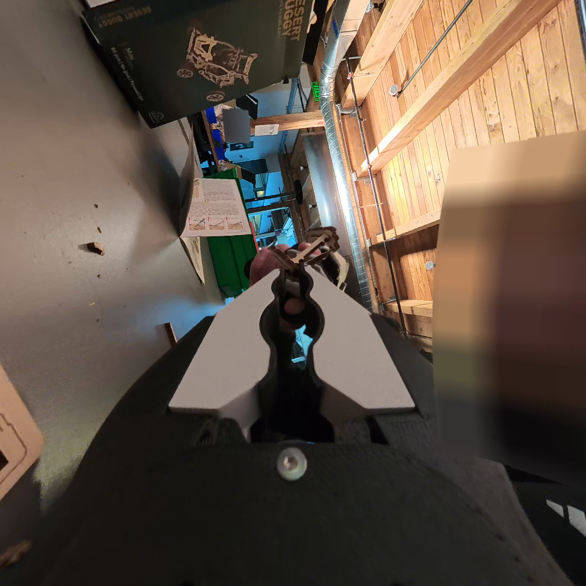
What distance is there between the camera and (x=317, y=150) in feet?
16.109

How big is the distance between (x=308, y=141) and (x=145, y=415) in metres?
5.753

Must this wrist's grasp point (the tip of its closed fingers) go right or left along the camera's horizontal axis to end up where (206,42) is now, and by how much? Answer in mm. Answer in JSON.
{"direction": "left", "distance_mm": 72}

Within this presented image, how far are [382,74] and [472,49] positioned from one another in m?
2.068

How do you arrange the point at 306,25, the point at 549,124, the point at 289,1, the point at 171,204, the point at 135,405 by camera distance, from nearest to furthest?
the point at 135,405
the point at 289,1
the point at 306,25
the point at 171,204
the point at 549,124

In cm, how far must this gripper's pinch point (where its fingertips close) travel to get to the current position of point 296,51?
25.8

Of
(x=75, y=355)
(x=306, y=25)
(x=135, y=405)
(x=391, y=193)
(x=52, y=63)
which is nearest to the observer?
(x=135, y=405)

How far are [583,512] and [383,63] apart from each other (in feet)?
16.643

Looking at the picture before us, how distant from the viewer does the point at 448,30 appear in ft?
8.553

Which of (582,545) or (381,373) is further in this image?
(582,545)

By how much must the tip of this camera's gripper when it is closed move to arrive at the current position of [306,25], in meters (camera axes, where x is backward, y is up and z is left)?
(-0.083, 0.239, -0.013)

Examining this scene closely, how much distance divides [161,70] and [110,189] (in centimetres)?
13.7

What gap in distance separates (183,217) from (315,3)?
0.812ft

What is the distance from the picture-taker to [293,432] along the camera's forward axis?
39.1 centimetres

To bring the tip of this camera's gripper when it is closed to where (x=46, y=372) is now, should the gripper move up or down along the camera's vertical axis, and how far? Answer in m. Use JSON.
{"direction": "down", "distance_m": 0.041}

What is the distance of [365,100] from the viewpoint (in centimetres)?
432.4

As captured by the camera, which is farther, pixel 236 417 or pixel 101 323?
pixel 101 323

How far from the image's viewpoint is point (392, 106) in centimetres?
372.5

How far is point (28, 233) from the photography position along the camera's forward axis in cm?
8.5

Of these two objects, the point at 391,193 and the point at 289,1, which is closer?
the point at 289,1

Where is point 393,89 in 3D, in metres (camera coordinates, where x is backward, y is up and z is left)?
(-3.353, 2.775, -1.367)

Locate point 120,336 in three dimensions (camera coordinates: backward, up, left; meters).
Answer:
(-0.125, -0.022, 0.088)

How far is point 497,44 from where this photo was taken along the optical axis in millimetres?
2113

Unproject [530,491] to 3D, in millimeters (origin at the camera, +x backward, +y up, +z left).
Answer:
(-212, -171, -204)

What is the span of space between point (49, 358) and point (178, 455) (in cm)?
6.6

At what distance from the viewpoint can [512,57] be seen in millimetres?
2200

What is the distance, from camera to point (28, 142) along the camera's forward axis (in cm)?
9.5
